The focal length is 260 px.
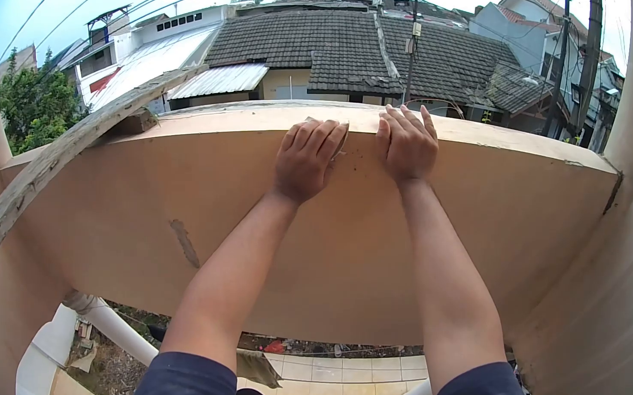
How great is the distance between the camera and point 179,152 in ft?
1.575

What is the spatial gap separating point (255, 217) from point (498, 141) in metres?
0.476

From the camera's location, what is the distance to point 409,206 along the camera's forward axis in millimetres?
384

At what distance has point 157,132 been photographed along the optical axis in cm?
47.4

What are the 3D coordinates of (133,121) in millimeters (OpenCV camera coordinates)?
(-416, -174, 473)

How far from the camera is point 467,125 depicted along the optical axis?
0.482m

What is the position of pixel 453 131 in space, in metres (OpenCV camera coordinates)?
(0.262, -0.131, 0.449)

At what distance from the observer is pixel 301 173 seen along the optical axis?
1.362ft

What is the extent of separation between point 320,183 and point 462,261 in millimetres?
251

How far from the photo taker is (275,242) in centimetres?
37.8

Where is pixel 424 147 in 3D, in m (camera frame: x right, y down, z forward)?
(0.174, -0.081, 0.396)

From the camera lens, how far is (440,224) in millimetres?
335

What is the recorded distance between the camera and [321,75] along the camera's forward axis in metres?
8.716

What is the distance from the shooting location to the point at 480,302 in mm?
235

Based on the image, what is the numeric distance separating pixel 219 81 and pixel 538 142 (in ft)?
33.589
